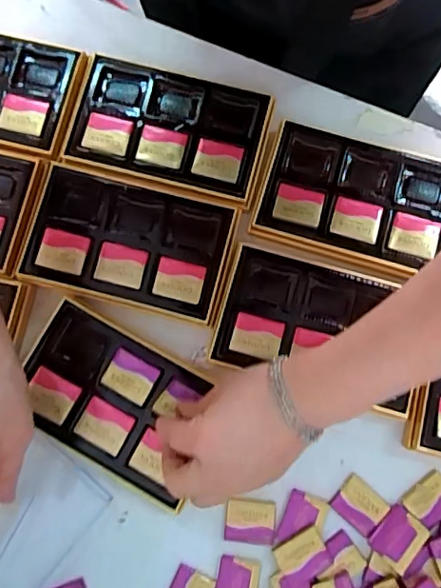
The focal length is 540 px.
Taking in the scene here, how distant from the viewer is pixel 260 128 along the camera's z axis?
18.02 inches

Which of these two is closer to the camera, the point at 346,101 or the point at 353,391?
the point at 353,391

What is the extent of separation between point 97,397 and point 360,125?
0.333 m

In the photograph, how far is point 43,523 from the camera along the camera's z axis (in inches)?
17.31

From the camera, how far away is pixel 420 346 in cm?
29.5

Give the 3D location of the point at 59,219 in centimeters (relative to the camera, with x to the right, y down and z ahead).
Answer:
(-13.6, -6.3, 45.5)

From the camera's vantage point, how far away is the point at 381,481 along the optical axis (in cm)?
44.7

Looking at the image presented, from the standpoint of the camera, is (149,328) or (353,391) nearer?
(353,391)

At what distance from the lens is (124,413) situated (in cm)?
43.2

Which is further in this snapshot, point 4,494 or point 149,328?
point 149,328

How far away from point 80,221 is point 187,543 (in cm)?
28.0

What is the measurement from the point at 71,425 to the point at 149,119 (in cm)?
26.2

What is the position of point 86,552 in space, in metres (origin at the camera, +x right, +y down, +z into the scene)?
(-0.107, 0.206, 0.448)

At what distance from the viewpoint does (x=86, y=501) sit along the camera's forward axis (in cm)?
44.6

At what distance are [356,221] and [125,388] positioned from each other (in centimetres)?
23.3

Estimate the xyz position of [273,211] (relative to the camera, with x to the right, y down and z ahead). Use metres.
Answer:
(0.044, -0.069, 0.446)

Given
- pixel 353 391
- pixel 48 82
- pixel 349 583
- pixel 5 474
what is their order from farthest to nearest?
pixel 48 82 > pixel 349 583 > pixel 5 474 > pixel 353 391

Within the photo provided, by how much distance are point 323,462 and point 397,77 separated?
390 millimetres

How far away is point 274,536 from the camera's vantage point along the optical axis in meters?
0.444

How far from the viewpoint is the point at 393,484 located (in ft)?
1.461

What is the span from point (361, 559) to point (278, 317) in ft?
0.672

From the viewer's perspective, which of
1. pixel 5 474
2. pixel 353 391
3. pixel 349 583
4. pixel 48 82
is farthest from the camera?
pixel 48 82

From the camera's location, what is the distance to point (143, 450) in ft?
1.402
